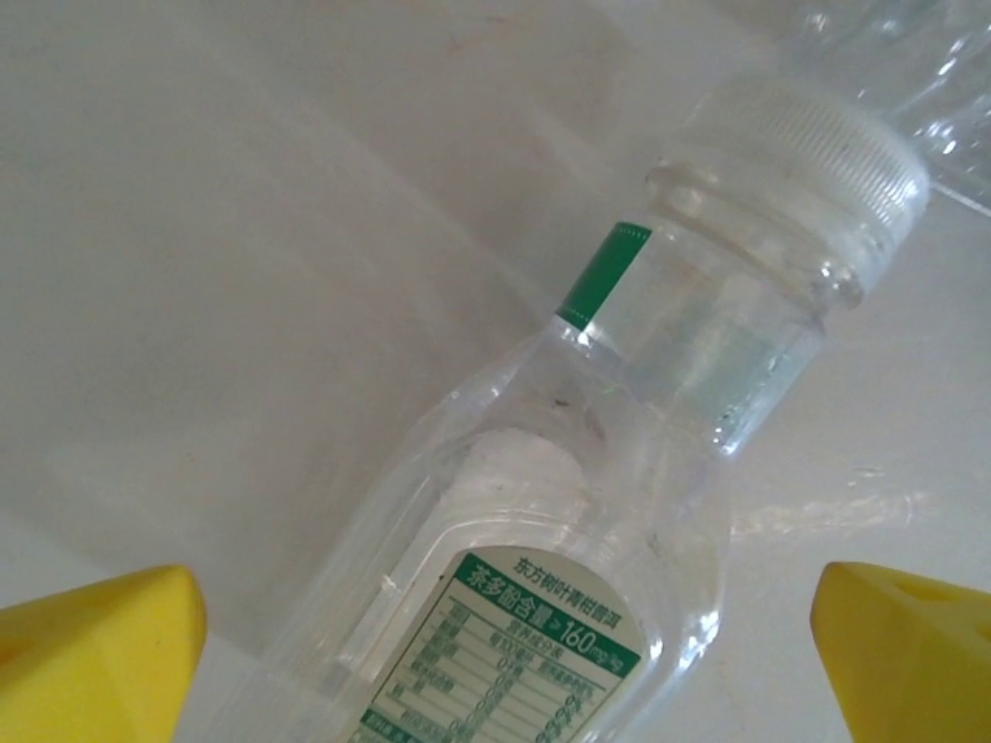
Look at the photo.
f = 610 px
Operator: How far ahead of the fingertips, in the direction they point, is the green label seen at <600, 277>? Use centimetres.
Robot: About 2.3 centimetres.
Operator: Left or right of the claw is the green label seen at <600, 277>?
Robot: Right.
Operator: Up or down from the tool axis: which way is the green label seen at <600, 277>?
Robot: Up.
